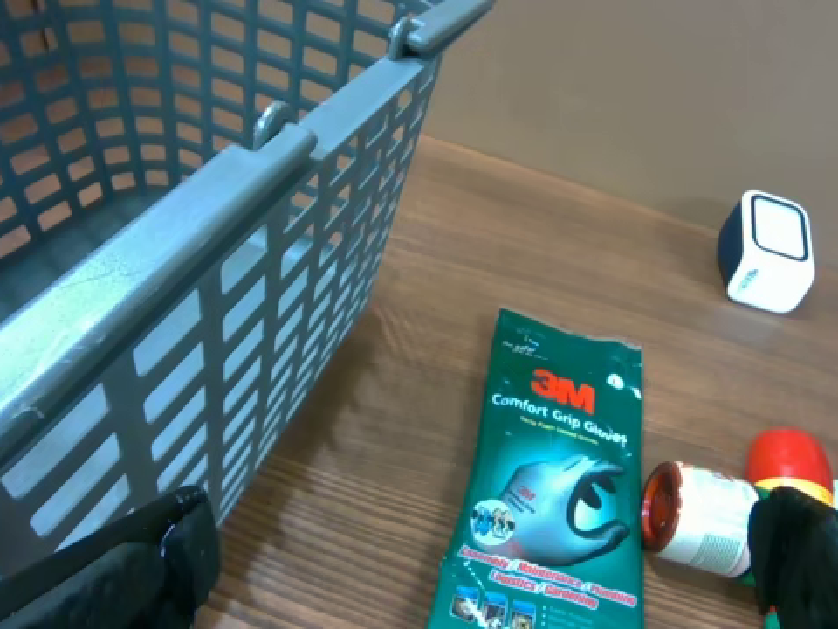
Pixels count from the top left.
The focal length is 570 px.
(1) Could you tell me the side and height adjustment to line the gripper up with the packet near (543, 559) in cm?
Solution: 3.2 cm right, then 22.4 cm down
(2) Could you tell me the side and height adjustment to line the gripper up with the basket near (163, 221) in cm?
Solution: 6.6 cm left, then 3.9 cm up
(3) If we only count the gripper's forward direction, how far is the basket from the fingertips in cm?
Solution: 4.0 cm
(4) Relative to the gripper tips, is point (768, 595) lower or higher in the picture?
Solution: lower
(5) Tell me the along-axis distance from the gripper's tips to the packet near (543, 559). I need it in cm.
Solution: 18.3 cm
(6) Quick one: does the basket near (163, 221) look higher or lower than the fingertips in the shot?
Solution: higher
